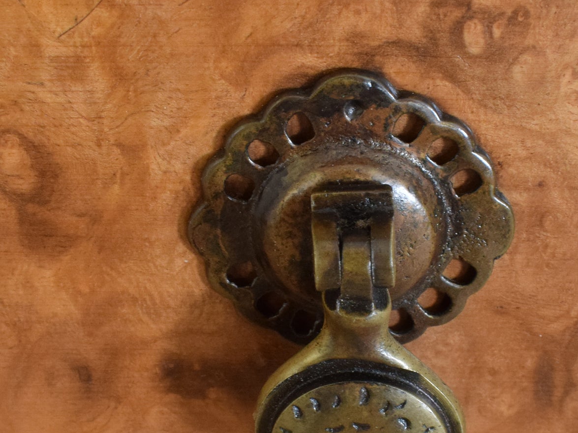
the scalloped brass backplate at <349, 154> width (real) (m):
0.043
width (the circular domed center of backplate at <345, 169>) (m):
0.025
